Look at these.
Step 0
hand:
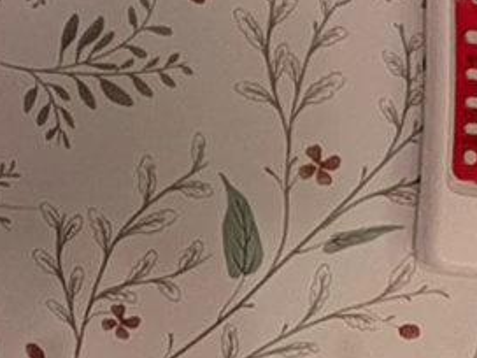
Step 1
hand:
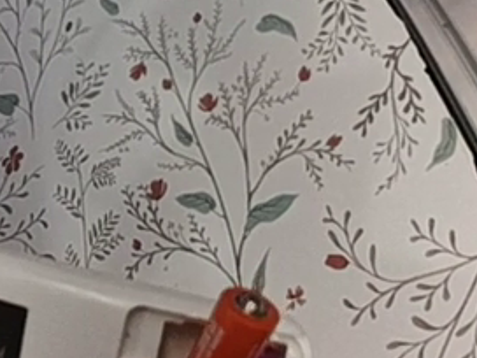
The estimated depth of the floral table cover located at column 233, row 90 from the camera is 13 inches.
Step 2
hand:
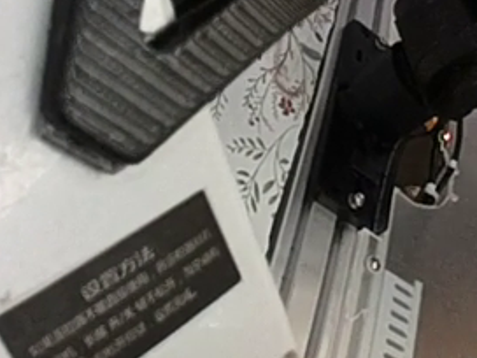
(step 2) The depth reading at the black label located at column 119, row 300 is 3 inches.
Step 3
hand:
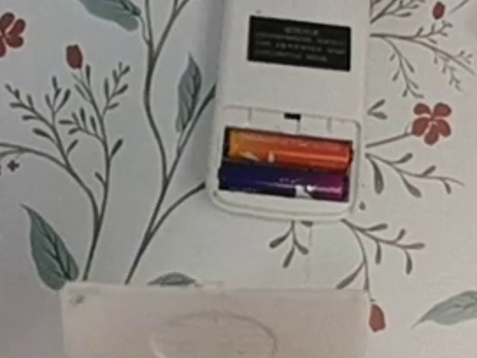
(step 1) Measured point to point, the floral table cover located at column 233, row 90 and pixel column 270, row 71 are 1 inch apart.
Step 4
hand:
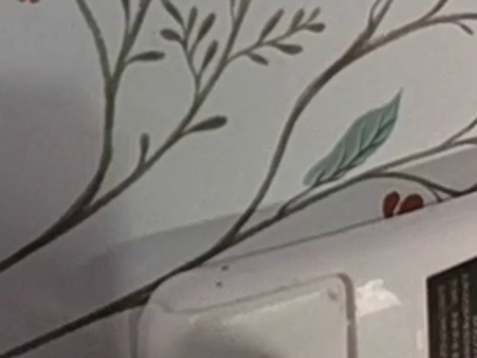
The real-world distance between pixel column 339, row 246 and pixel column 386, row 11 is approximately 2 inches.
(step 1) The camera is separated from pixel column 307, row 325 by 11 inches.
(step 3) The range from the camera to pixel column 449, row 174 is 9 inches.
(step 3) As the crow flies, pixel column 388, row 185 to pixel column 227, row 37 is 3 inches.
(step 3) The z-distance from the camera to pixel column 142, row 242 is 8 inches.
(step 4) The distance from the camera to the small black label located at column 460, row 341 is 4 inches.
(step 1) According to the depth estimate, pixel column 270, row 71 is 13 inches from the camera.
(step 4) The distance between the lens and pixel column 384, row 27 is 5 inches.
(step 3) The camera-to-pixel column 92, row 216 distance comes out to 8 inches.
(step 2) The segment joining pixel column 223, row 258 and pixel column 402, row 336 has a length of 14 inches.
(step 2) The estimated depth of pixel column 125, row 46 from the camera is 3 inches.
